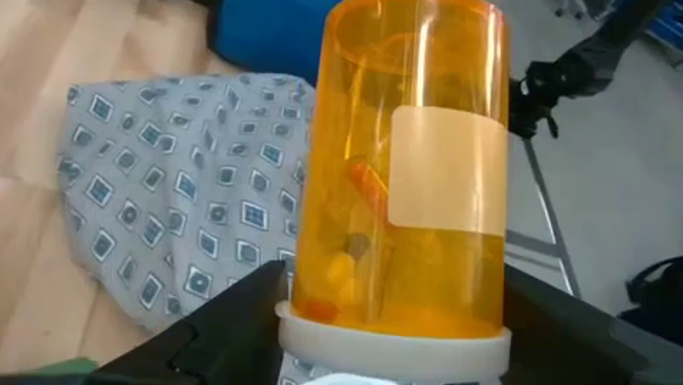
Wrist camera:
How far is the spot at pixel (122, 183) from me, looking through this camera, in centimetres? 34.6 centimetres.
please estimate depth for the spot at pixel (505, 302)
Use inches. 3.5 inches.
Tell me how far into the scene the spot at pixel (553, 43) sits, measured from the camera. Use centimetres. 346.0 centimetres.
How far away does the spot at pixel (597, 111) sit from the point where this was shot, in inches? 124.7 inches.
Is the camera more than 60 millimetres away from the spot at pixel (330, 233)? Yes.
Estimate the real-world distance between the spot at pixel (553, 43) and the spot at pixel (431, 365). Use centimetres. 390.4 centimetres.
